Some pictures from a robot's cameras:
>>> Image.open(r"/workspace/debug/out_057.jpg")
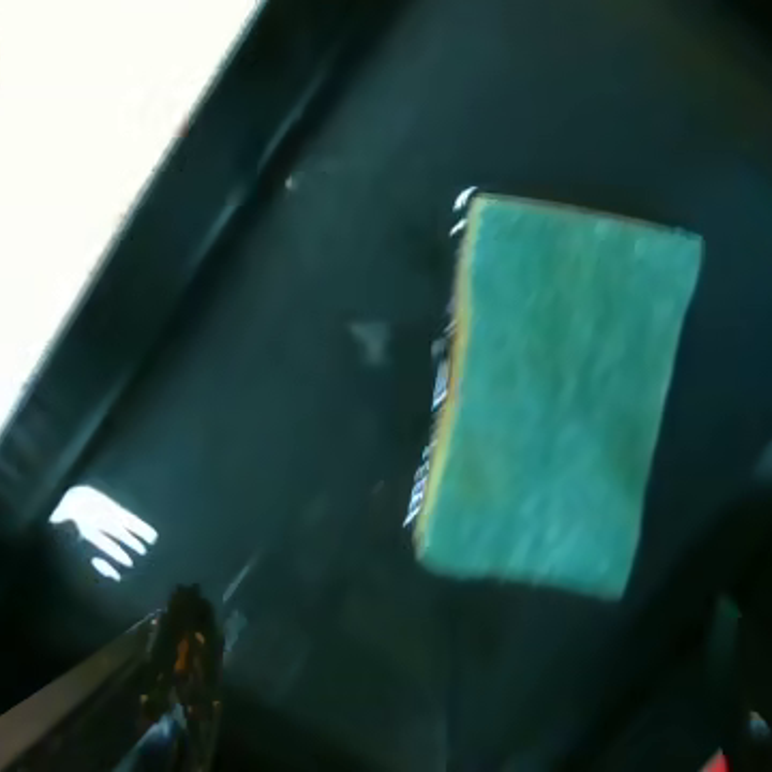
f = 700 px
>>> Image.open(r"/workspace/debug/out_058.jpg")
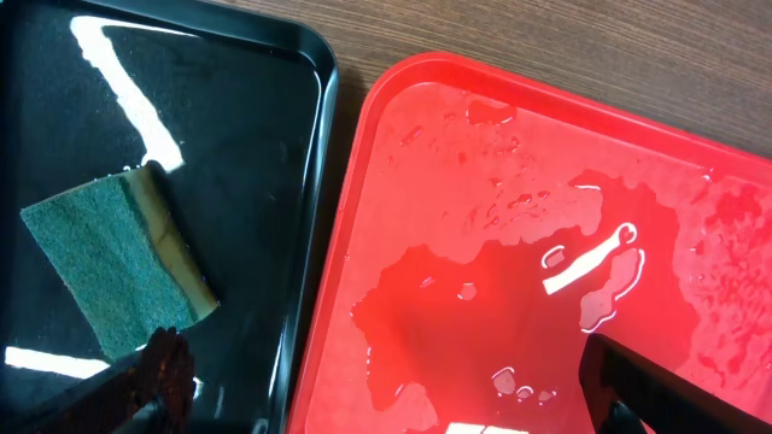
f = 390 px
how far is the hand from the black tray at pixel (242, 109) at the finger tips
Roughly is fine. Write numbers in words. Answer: Eighteen centimetres
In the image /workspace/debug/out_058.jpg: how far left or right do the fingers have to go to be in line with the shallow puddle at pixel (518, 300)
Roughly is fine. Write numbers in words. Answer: Right ten centimetres
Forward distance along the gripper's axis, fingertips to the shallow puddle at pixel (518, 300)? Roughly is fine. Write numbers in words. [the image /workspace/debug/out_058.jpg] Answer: Fifteen centimetres
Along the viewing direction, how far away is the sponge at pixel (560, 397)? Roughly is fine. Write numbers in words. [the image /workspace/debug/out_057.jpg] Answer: Sixteen centimetres
